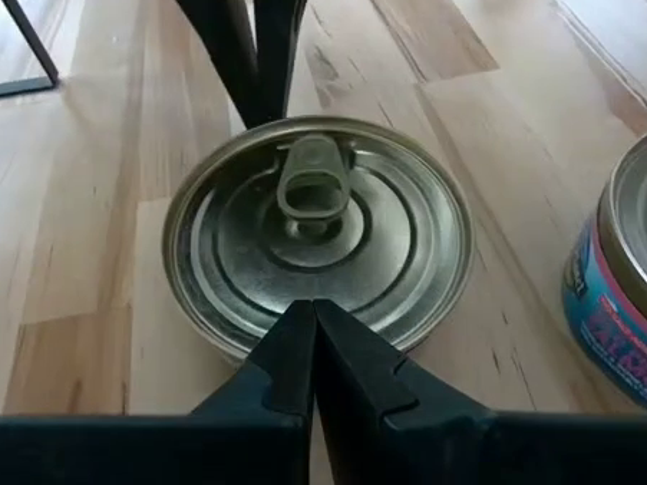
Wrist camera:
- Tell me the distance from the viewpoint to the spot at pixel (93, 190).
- Close to 19.8 centimetres.
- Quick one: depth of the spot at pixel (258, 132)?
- It's 13.8 centimetres away.
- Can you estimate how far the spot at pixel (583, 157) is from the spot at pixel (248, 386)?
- They're about 18.4 centimetres apart.
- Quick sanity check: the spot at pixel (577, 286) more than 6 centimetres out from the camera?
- yes
